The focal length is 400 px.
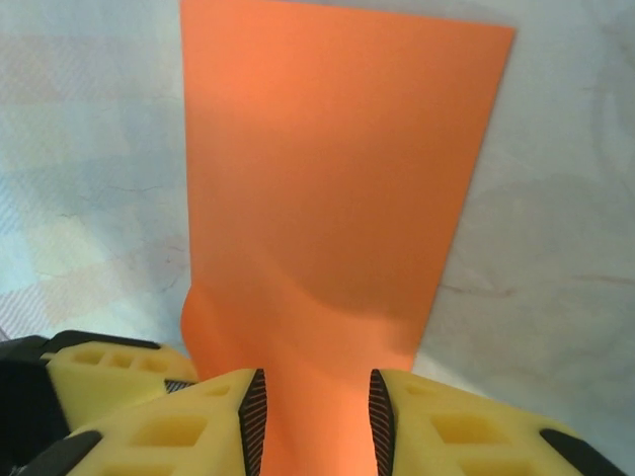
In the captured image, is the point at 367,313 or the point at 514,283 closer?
the point at 514,283

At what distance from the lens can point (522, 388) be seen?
8.7cm

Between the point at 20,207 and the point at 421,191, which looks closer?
the point at 421,191

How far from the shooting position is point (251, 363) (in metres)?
0.154

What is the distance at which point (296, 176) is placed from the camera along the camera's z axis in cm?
11.0

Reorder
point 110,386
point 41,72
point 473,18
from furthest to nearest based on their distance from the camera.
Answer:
point 41,72, point 110,386, point 473,18

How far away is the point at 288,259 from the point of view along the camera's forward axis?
0.122 meters

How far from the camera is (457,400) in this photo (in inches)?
2.86

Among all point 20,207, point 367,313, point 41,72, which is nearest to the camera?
point 367,313

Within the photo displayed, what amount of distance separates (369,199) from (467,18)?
0.042 m

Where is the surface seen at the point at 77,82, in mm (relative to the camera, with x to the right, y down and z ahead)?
(-107, -69, 174)

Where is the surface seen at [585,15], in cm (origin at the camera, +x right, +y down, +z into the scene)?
(4.2, -3.5, 6.2)

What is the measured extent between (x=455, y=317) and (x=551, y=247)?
0.088 feet

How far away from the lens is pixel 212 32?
114 millimetres

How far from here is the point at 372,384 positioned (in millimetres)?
100

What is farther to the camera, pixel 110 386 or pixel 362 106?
pixel 110 386

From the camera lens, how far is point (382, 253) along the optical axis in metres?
0.100

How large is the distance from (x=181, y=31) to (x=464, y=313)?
11.5 cm

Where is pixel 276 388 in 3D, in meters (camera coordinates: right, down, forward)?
(-0.015, 0.056, 0.147)

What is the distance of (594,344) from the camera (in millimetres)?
76

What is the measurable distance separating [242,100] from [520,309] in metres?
0.090

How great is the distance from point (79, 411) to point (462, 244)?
13.8cm

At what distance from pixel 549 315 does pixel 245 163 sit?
0.089m
